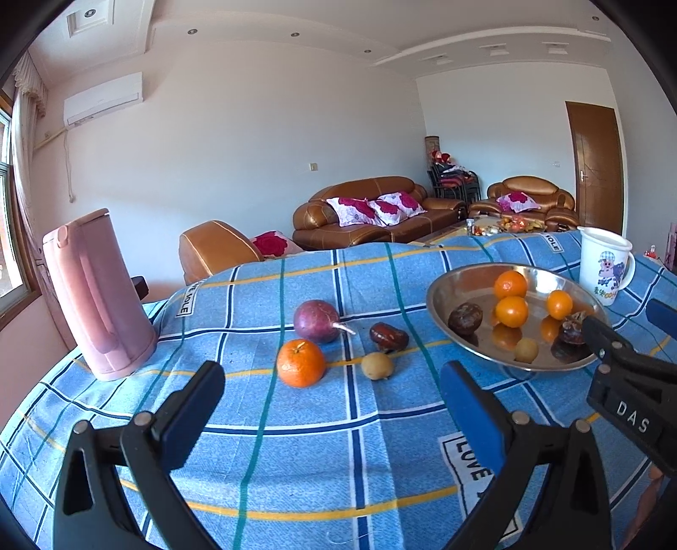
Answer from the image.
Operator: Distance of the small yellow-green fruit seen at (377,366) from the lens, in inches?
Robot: about 8.8 in
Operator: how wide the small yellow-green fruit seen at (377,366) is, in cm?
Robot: about 3.0 cm
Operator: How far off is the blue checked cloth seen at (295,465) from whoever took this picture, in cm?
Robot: about 15.4 cm
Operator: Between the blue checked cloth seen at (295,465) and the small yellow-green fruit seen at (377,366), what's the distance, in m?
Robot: about 0.112 m
